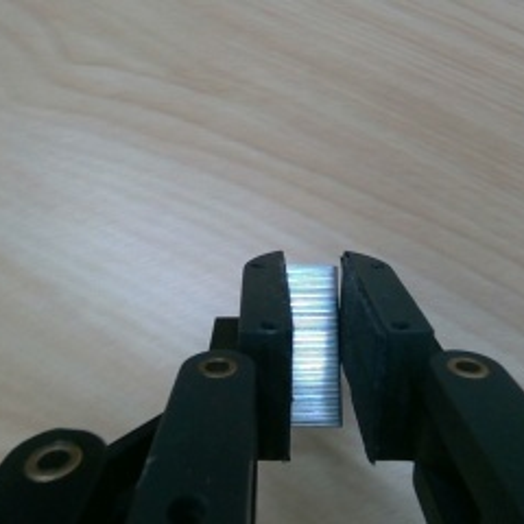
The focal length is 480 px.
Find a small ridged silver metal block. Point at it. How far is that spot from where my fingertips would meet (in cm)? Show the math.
Where the fingertips would meet: pixel (309, 289), depth ≈ 11.2 cm
Small ridged silver metal block: pixel (315, 339), depth ≈ 9.7 cm
Forward = object depth − fingertip depth = 9.7 − 11.2 = -1.5 cm
Right of the fingertips ≈ 0.0 cm
Down from the fingertips ≈ 0.9 cm
Total distance = √(forward² + right² + down²) = √((-1.5)² + 0.0² + 0.9²) = 1.7 cm
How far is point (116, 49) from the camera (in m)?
0.182
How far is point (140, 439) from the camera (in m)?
0.066
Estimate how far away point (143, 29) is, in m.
0.185
